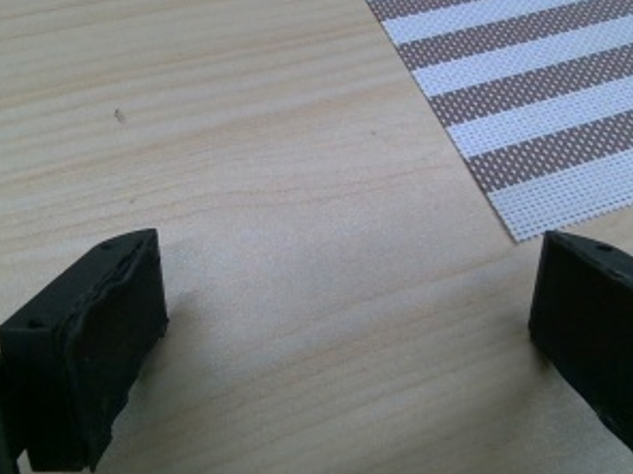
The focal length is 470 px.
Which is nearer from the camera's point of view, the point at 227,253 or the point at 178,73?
the point at 227,253

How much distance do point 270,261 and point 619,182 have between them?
9.2 centimetres

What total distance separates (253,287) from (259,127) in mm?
47

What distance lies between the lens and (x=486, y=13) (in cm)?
15.0

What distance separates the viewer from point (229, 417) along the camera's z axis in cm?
9.3

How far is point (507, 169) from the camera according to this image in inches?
4.78

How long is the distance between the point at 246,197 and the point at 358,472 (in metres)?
0.07

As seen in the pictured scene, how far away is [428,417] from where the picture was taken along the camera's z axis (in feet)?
0.31

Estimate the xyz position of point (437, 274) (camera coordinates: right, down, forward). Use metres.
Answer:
(0.028, 0.009, 0.108)

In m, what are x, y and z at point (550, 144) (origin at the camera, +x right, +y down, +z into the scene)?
(0.063, -0.025, 0.125)

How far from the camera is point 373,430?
0.302 feet

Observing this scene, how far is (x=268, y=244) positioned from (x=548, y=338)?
63mm

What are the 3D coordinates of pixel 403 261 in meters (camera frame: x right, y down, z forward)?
(0.020, 0.006, 0.109)

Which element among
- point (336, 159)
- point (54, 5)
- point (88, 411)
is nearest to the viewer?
point (88, 411)

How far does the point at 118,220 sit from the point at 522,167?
0.340 feet

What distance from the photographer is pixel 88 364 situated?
0.07 m

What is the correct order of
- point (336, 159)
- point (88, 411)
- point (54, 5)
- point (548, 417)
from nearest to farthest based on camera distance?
point (88, 411)
point (548, 417)
point (336, 159)
point (54, 5)

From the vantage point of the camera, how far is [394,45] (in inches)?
5.61

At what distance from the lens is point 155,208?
115mm

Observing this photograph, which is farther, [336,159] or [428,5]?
[428,5]

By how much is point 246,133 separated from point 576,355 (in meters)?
0.09

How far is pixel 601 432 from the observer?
9.3 centimetres
